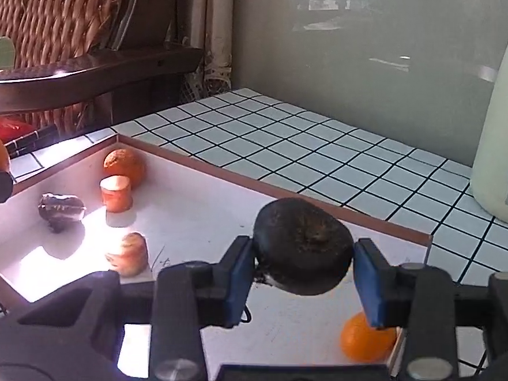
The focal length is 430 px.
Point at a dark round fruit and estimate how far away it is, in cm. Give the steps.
Location: (304, 249)
Edge pixels: (254, 224), (346, 271)
Apparent span = sqrt((346 - 254)^2 + (271 - 224)^2) = 103 px
Physical span ≈ 3.4 cm
Depth = focal length * physical span / apparent span = 430 * 3.4 / 103 = 14.2 cm
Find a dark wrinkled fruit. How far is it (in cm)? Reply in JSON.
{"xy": [60, 211], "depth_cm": 32.6}
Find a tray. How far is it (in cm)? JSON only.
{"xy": [192, 206], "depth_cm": 39.8}
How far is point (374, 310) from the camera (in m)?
0.098
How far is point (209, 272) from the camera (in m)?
0.100
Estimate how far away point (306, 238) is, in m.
0.133
